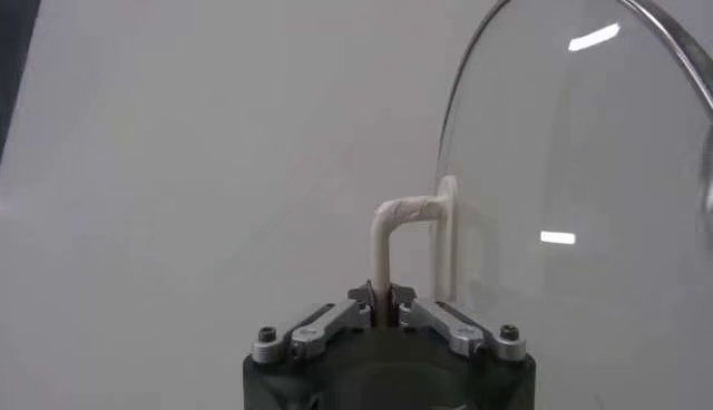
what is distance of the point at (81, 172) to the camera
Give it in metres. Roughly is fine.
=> I'd estimate 0.70 m.
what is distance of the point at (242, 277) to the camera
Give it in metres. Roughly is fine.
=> I'd estimate 0.57 m.
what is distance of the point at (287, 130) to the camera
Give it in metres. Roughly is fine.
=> I'd estimate 0.56 m.
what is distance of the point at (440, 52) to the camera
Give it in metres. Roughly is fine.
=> I'd estimate 0.51 m.
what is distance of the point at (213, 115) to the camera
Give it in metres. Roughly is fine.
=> I'd estimate 0.61 m.
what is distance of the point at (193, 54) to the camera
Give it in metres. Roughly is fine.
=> I'd estimate 0.63 m.
